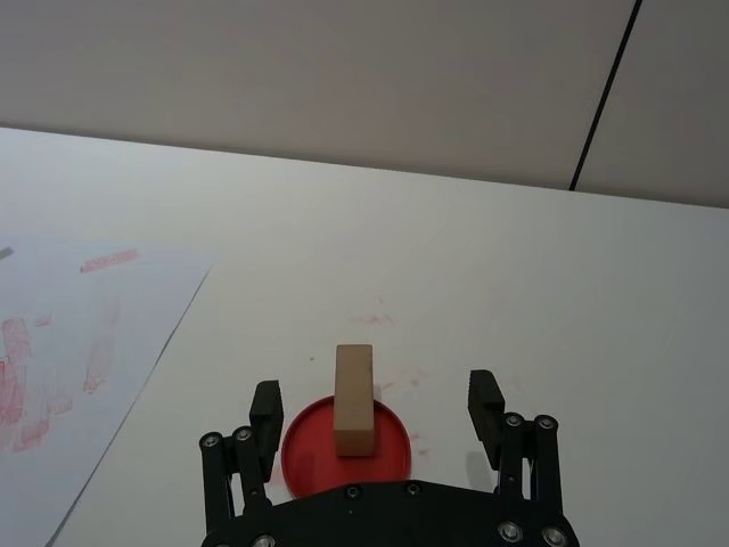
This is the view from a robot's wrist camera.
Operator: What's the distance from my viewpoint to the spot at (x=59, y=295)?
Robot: The camera is separated from the spot at (x=59, y=295) by 313 millimeters.
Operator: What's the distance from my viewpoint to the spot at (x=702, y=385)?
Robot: The camera is separated from the spot at (x=702, y=385) by 262 millimeters.
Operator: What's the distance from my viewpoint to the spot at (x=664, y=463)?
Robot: The camera is separated from the spot at (x=664, y=463) by 228 millimeters.
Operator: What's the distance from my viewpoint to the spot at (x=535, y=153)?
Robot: The camera is separated from the spot at (x=535, y=153) by 393 millimeters.
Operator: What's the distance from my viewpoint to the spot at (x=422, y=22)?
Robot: The camera is separated from the spot at (x=422, y=22) by 338 millimeters.
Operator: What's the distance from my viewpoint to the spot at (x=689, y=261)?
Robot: The camera is separated from the spot at (x=689, y=261) by 341 millimeters.
